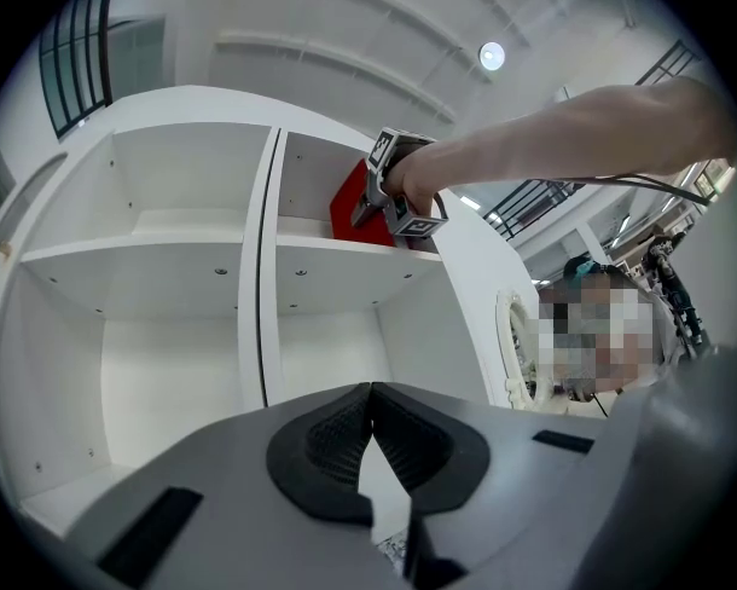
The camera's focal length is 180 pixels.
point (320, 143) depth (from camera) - 12.6 inches
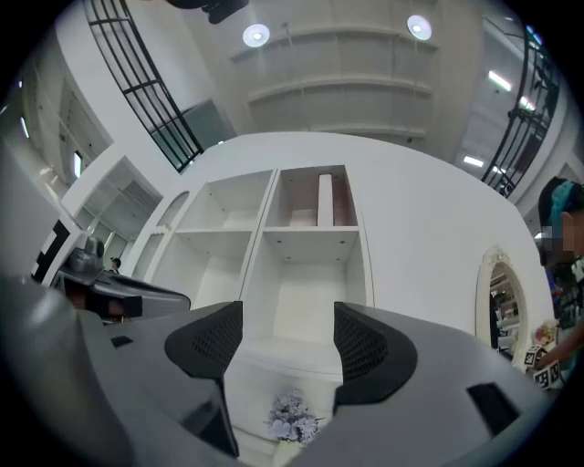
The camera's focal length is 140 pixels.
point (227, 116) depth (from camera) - 88.3 inches
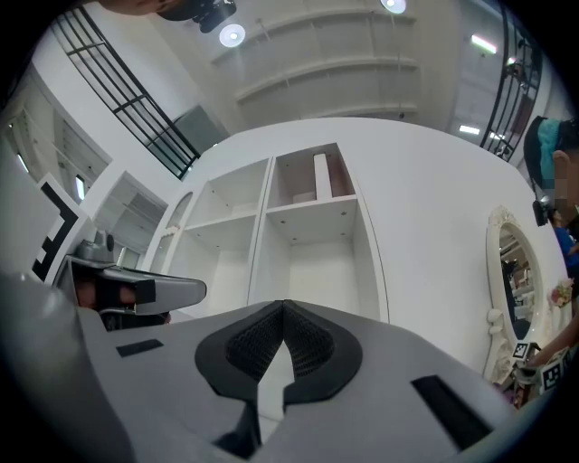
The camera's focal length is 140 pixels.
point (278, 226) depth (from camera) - 17.8 inches
